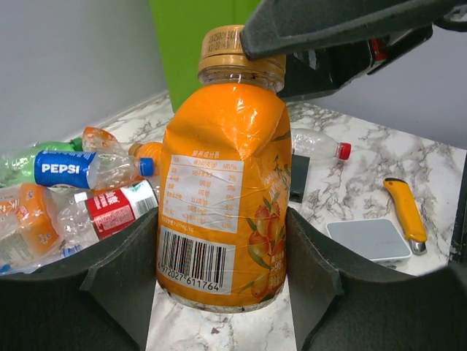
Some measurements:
From the camera's viewpoint, the farther of the blue label @ <55, 167> and the orange bottle @ <226, 153> is the blue label.
The width of the orange bottle @ <226, 153> is 5.6 cm.
Comparing the real dimensions of the blue label @ <55, 167> and the orange bottle @ <226, 153>, the bigger is the orange bottle.
